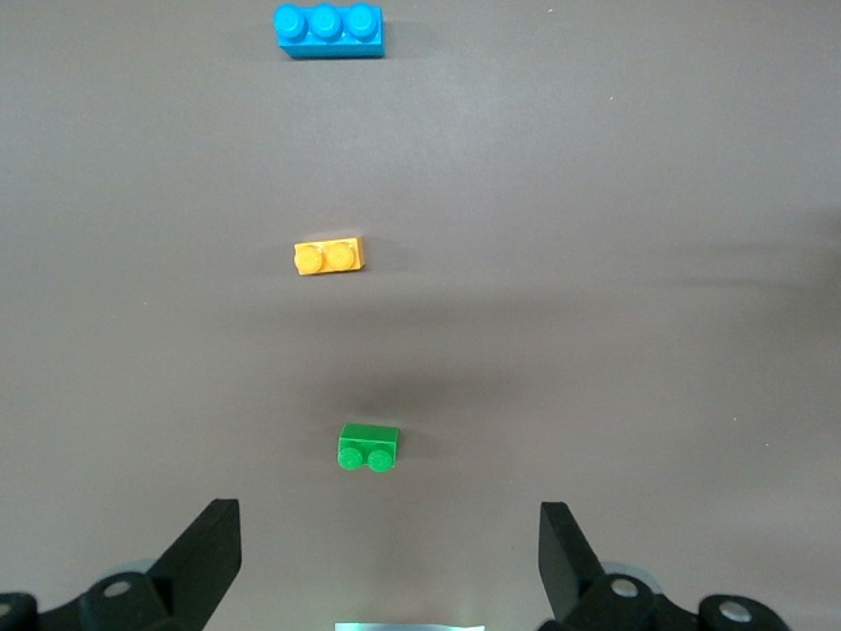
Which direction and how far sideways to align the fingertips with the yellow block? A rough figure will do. Left 75 mm
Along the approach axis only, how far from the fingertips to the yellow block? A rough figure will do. Roughly 354 mm
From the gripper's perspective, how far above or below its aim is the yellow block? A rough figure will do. Up 97 mm
